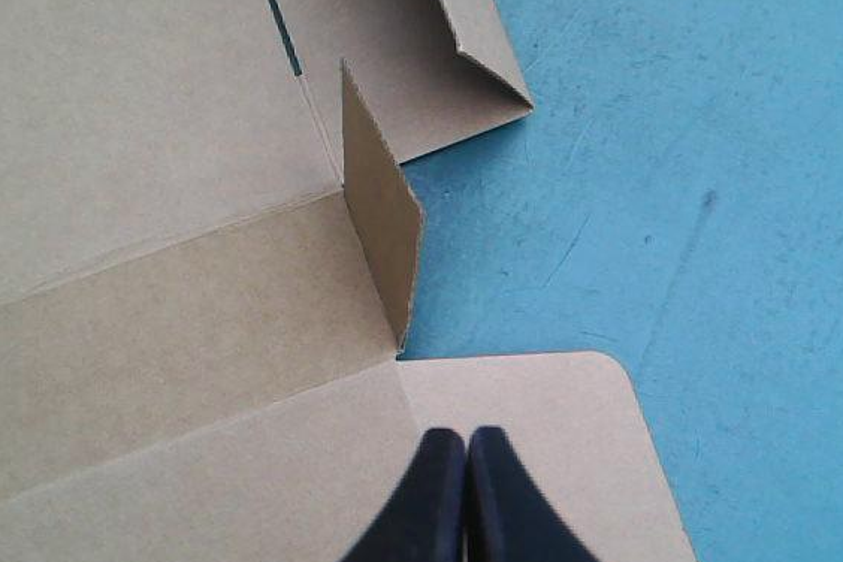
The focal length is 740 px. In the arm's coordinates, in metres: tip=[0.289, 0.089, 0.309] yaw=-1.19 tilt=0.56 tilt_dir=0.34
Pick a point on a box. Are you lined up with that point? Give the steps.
Box: pixel (141, 337)
Where the gripper would land: (437, 447)
Error right in the image ≈ -0.143 m
Error up in the image ≈ 0.050 m
Image right, in the arm's axes = (cos(yaw), sin(yaw)) = (cos(-1.19), sin(-1.19)) = (0.372, -0.928)
Image up, in the arm's axes = (-sin(yaw), cos(yaw)) = (0.928, 0.372)
Move = error right · image right + error up · image up = -0.143 · (0.372, -0.928) + 0.050 · (0.928, 0.372) = (-0.007, 0.151) m
New position = tip + move = (0.289, 0.089) + (-0.007, 0.151) = (0.282, 0.240) m
Length of the move = √((-0.007)² + 0.151²) = 0.151 m
Lined up (within 0.02 m)? 0.151 ≥ 0.02, so no
